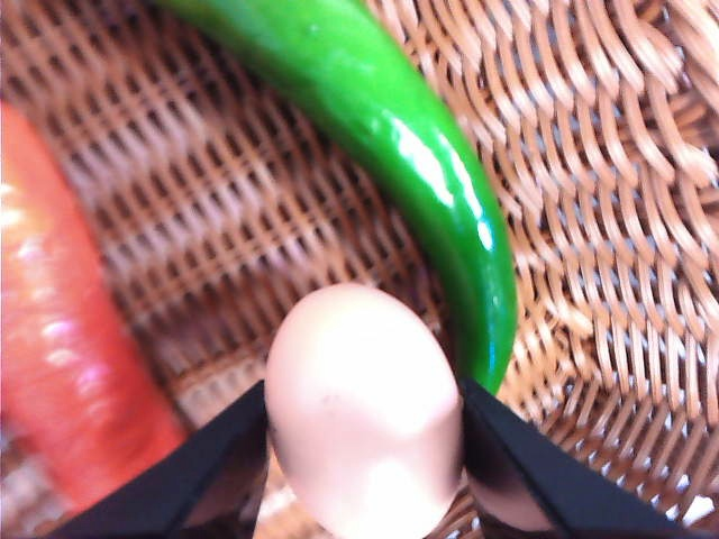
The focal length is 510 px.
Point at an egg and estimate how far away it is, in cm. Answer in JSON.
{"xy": [363, 399], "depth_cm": 9.4}
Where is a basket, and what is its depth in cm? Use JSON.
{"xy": [226, 210], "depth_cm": 13.3}
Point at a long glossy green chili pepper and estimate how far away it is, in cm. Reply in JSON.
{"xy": [322, 51], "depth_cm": 10.1}
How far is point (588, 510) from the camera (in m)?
0.071
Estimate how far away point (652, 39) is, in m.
0.099
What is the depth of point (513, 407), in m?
0.159
